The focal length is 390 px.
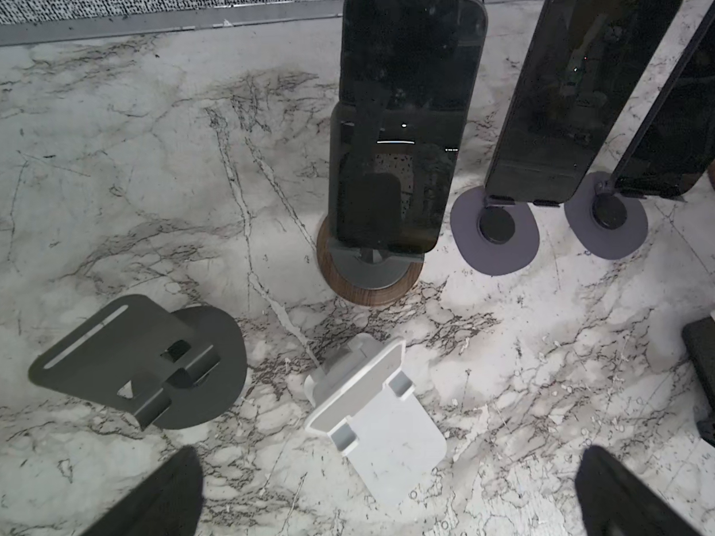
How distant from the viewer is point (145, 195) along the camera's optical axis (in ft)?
1.11

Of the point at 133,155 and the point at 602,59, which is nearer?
the point at 602,59

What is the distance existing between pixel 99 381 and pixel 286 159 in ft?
0.70

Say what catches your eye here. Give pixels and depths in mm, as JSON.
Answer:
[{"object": "desk", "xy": [0, 166], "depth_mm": 338}]

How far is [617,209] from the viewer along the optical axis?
354 mm

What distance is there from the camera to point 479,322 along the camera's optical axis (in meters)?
0.33

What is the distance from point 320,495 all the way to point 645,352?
30.0 cm

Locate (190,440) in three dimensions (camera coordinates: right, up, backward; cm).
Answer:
(-12.1, -11.8, -29.9)

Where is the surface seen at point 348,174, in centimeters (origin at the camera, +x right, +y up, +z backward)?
(-0.5, 5.4, -23.7)

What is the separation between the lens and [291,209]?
1.124ft

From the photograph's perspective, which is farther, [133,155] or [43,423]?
[133,155]

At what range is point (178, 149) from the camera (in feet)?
1.15

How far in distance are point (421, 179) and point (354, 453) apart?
19.4cm

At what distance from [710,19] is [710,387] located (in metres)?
0.28

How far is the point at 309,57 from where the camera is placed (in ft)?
1.25

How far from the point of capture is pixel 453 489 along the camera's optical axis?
298 mm

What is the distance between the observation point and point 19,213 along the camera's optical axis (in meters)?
0.33

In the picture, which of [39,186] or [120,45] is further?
[120,45]
